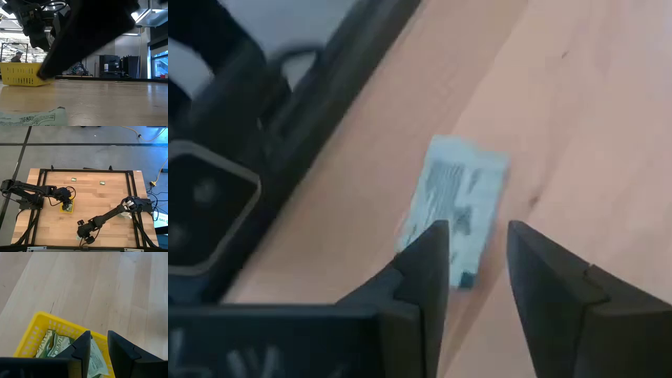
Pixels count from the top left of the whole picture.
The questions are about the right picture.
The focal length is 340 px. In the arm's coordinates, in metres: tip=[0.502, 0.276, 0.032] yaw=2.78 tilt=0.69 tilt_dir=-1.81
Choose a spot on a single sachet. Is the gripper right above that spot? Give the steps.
Single sachet: at (454, 202)
Spot straight below the gripper: (476, 256)
Error right in the image ≈ -0.008 m
Error up in the image ≈ 0.022 m
Image right, in the arm's axes = (cos(yaw), sin(yaw)) = (cos(2.78), sin(2.78)) = (-0.935, 0.354)
Image up, in the arm's axes = (-sin(yaw), cos(yaw)) = (-0.354, -0.935)
Move = error right × image right + error up × image up = -0.008 × (-0.935, 0.354) + 0.022 × (-0.354, -0.935) = (0.000, -0.023) m
New position = tip + move = (0.502, 0.276) + (0.000, -0.023) = (0.502, 0.253) m
Length of the move = √(0.000² + (-0.023)²) = 0.023 m
Lined up (within 0.02 m)? 0.023 ≥ 0.02, so no
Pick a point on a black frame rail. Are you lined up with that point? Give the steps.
Black frame rail: at (308, 94)
Spot straight below the gripper: (476, 256)
Error right in the image ≈ -0.078 m
Error up in the image ≈ 0.075 m
Image right, in the arm's axes = (cos(yaw), sin(yaw)) = (cos(2.78), sin(2.78)) = (-0.935, 0.354)
Image up, in the arm's axes = (-sin(yaw), cos(yaw)) = (-0.354, -0.935)
Move = error right × image right + error up × image up = -0.078 × (-0.935, 0.354) + 0.075 × (-0.354, -0.935) = (0.046, -0.098) m
New position = tip + move = (0.502, 0.276) + (0.046, -0.098) = (0.548, 0.178) m
Length of the move = √(0.046² + (-0.098)²) = 0.108 m
Lined up (within 0.02 m)? 0.108 ≥ 0.02, so no
